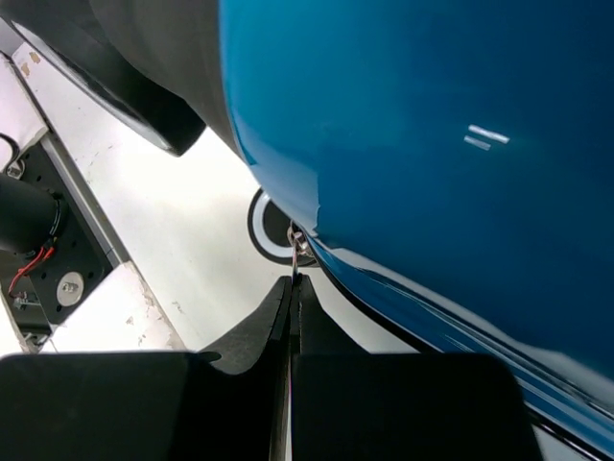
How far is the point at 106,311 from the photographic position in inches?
12.10

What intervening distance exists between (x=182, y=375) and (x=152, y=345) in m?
0.282

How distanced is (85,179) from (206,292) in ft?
0.615

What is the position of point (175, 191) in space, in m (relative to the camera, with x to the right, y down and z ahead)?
(-0.112, -0.035, 0.317)

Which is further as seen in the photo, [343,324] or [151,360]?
[343,324]

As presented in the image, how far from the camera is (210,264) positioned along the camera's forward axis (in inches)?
11.23

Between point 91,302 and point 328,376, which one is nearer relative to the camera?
point 328,376

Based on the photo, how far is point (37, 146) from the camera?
39.7cm

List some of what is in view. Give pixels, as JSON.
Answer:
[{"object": "blue shell", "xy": [432, 144]}]

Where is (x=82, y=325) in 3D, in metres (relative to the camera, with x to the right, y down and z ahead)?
(-0.188, 0.076, 0.312)

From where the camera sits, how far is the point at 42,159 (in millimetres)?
385

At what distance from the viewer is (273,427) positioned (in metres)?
0.066

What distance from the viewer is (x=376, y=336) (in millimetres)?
229

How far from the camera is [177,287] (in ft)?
0.952

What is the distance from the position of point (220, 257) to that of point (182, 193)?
0.070m

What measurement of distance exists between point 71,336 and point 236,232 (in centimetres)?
17.0

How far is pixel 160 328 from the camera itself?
0.285 m
